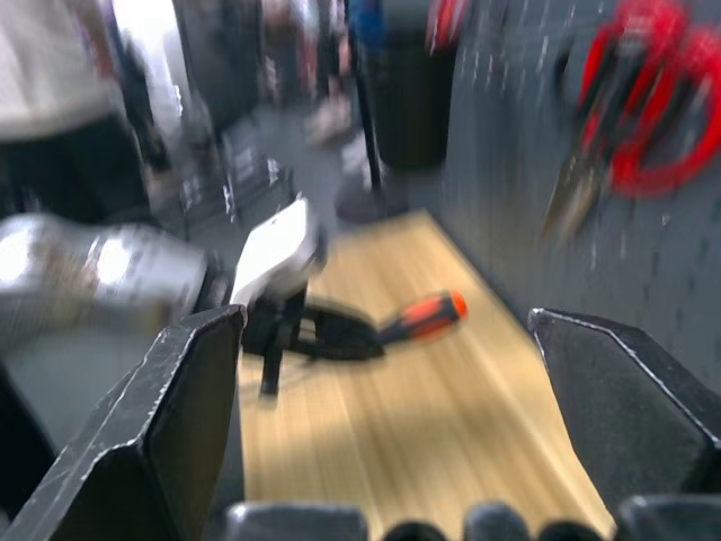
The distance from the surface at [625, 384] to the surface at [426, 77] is 300 mm.
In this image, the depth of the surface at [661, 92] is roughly 216 mm.
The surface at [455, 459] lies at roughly 343 mm from the camera.
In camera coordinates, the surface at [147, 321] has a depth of 269 mm.
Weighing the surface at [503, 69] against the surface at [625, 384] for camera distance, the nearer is the surface at [625, 384].
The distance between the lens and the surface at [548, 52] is 306 mm.
